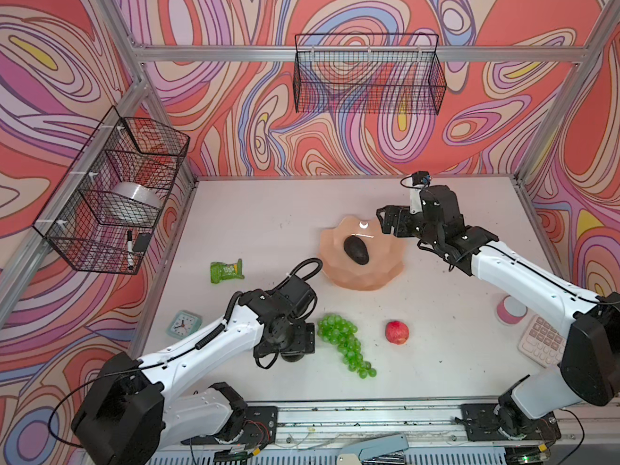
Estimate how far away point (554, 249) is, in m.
1.102
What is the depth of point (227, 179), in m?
1.285
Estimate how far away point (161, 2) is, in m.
0.836
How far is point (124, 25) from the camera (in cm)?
85.2
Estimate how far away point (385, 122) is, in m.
1.119
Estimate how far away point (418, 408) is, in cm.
78.2
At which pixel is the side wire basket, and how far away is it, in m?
(106, 209), 0.726 m
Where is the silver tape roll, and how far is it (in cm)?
(126, 202), 70.8 cm
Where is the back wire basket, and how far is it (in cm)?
(389, 74), 100.0 cm
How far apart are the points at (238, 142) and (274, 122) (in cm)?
15.5
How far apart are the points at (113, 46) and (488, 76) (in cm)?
100.2
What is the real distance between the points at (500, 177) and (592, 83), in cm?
41.7
